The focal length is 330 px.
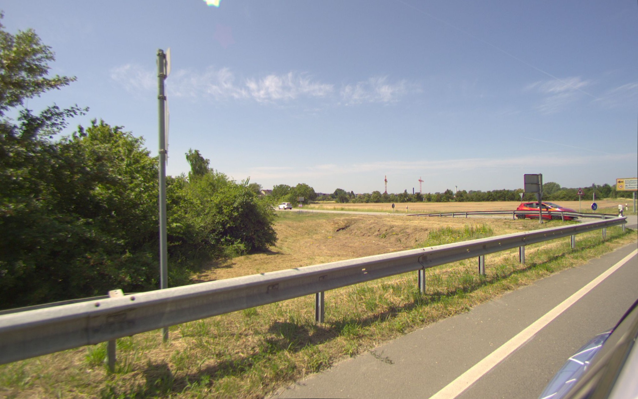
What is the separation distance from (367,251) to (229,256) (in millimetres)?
13062

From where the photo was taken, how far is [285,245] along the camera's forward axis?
26.6 meters

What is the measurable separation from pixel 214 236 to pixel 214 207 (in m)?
1.67

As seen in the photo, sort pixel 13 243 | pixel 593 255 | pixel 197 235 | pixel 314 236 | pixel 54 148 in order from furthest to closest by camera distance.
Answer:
1. pixel 314 236
2. pixel 197 235
3. pixel 593 255
4. pixel 54 148
5. pixel 13 243

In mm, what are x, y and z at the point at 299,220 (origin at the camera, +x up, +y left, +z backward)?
(-2635, 1621, -36346)

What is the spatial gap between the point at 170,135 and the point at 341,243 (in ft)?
84.2

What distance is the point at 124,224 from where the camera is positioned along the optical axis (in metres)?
9.11

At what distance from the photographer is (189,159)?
51177 millimetres

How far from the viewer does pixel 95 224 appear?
7424mm

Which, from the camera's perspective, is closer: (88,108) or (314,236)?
(88,108)

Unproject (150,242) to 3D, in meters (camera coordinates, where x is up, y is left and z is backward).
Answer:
(-1.46, 5.32, -10.69)

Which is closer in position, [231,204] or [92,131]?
[231,204]

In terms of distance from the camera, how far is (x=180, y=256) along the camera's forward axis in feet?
36.9

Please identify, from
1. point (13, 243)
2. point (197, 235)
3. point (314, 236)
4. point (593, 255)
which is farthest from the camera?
point (314, 236)

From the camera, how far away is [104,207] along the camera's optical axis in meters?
8.62

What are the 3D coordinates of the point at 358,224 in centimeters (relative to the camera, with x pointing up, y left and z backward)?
(-286, -446, -3399)

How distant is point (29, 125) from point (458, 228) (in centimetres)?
2455

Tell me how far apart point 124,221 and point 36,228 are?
141 inches

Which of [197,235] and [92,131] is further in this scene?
[92,131]

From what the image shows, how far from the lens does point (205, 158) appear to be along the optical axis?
52786 millimetres

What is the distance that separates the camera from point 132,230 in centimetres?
918

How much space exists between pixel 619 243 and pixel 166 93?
14.1 metres

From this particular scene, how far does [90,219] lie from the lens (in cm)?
764
